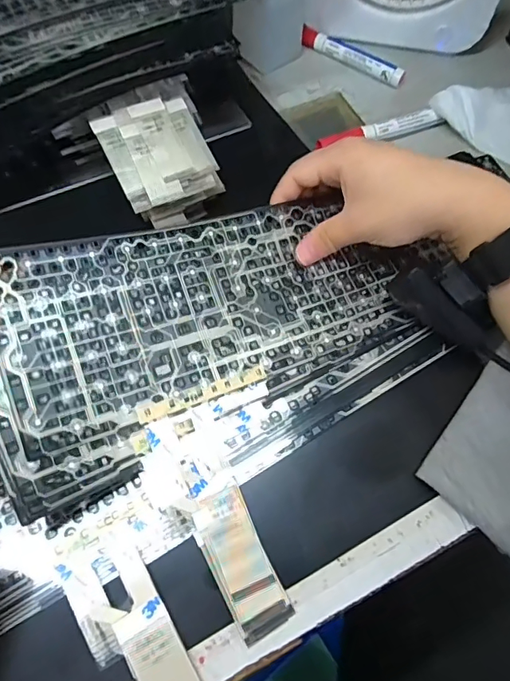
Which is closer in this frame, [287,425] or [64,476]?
[64,476]

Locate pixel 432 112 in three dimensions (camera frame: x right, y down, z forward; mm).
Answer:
(165, -213, 434)

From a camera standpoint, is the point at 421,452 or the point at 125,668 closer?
the point at 125,668

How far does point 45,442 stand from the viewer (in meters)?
0.262

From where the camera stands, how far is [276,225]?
1.153ft

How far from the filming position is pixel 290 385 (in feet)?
1.028

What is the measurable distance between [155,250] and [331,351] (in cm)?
13.9

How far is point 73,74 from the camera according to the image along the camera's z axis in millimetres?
327

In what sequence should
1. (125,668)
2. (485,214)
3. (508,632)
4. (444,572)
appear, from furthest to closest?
1. (444,572)
2. (508,632)
3. (485,214)
4. (125,668)

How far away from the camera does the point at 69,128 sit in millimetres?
385

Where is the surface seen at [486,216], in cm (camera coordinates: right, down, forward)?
(14.1, -7.5, 28.4)

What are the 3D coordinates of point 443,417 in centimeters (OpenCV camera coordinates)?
(12.7, 5.2, 31.5)

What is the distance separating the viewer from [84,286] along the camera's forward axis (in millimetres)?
290

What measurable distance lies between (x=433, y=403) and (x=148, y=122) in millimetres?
296

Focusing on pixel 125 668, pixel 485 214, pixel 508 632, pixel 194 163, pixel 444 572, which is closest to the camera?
pixel 125 668

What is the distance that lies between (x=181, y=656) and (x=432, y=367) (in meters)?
0.235

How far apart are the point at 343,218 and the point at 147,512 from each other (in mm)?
231

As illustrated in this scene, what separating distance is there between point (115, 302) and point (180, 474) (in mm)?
114

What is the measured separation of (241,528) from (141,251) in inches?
7.36

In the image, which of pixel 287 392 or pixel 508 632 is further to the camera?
pixel 508 632

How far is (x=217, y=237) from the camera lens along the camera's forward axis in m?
0.335

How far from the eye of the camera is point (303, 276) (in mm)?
348

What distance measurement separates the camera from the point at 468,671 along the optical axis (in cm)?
49.3
